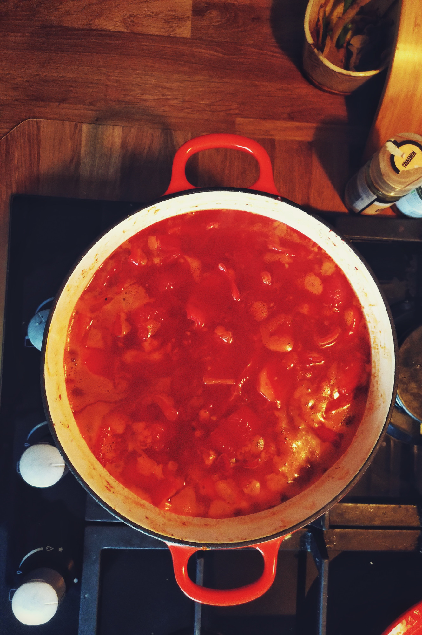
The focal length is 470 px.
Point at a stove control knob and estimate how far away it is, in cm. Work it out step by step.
Pixel: (38, 597)
Endpoints: (20, 621), (56, 571)
Size in pixels = sqrt((56 - 20)**2 + (621 - 571)**2) = 62 px
Actual size ~ 4.8 cm
Depth = focal length * actual size / size in pixels = 470 * 4.8 / 62 = 36.4 cm
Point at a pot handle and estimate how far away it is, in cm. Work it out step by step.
Pixel: (221, 143)
Endpoints: (173, 160), (270, 160)
Size in pixels = 270 - 173 = 97 px
Actual size ~ 7.6 cm
Depth = focal length * actual size / size in pixels = 470 * 7.6 / 97 = 36.8 cm
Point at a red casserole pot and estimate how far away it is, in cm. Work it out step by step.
Pixel: (290, 509)
Endpoints: (214, 604), (233, 134)
Size in pixels = sqrt((233 - 214)**2 + (604 - 134)**2) = 470 px
Actual size ~ 36.3 cm
Depth = focal length * actual size / size in pixels = 470 * 36.3 / 470 = 36.3 cm
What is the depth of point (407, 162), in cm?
36.2
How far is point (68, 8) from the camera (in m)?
0.451
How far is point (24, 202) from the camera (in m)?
0.431
